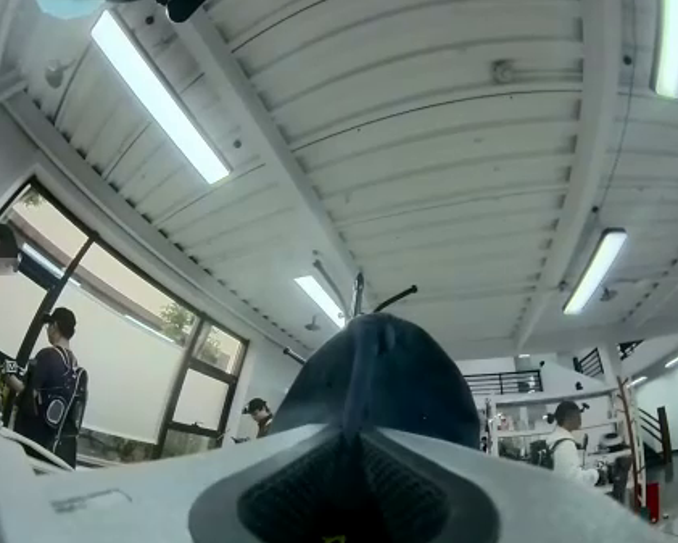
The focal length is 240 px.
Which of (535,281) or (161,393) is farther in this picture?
(161,393)

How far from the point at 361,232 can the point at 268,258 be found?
105.9 cm

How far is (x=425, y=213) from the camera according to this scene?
182.0 centimetres

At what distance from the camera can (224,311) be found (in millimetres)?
3231

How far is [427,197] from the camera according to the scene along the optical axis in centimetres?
171.0

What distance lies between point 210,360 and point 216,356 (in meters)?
0.119

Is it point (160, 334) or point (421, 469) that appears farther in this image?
point (160, 334)

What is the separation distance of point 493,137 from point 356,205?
1055 mm

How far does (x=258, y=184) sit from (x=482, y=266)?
211.4 centimetres

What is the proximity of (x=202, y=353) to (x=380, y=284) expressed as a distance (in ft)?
8.486

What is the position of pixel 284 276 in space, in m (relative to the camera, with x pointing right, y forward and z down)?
(-0.627, 2.770, 0.050)

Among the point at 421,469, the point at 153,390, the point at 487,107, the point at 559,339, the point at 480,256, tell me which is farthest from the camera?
the point at 559,339

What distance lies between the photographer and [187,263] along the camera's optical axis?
8.790 feet

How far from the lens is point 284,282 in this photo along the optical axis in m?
2.868

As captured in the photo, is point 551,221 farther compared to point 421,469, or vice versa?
point 551,221

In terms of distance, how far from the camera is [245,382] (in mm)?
3302

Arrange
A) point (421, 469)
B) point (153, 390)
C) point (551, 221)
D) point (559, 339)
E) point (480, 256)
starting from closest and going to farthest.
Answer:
point (421, 469) → point (551, 221) → point (480, 256) → point (153, 390) → point (559, 339)

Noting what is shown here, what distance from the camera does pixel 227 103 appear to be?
1.209 meters

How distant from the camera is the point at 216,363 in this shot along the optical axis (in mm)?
3191

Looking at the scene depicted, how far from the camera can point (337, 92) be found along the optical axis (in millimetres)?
1277

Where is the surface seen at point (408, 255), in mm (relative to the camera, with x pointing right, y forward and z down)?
(640, 2212, -157)

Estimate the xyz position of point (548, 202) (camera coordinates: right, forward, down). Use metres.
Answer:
(1.560, 1.474, -0.578)

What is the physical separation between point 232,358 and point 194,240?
6.401 feet
